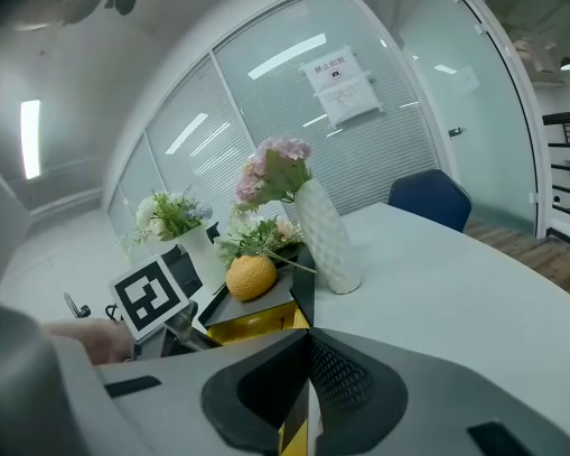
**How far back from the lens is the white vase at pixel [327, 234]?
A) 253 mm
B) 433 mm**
A

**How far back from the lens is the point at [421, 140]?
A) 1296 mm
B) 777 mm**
B

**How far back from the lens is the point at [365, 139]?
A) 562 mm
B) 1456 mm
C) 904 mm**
C

